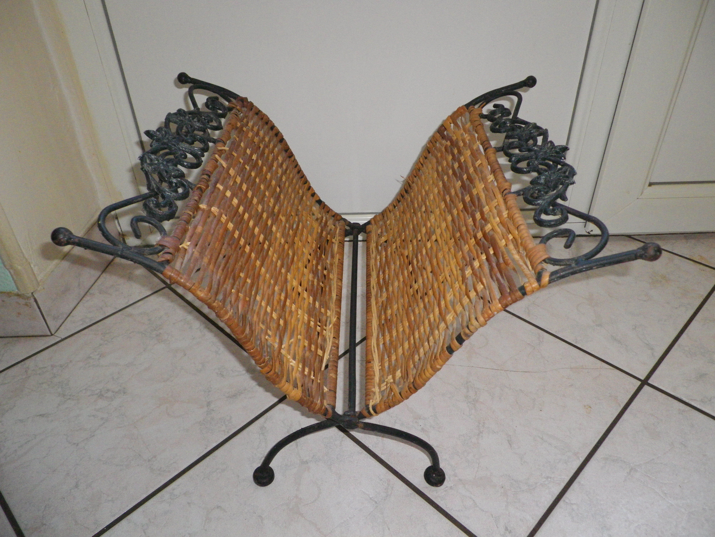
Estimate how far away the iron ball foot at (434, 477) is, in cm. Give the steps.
Edges: (423, 475), (445, 475)
Actual size ≈ 2.5 cm
Size in pixels = 445 − 423 = 22 px
Focal length ≈ 580 px
Depth = focal length × actual size ÷ size in pixels = 580 × 2.5 ÷ 22 = 65.9 cm
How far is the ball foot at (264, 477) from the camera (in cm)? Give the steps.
Edges: (252, 475), (274, 475)
Actual size ≈ 2.5 cm
Size in pixels = 274 − 252 = 22 px
Depth = focal length × actual size ÷ size in pixels = 580 × 2.5 ÷ 22 = 65.9 cm
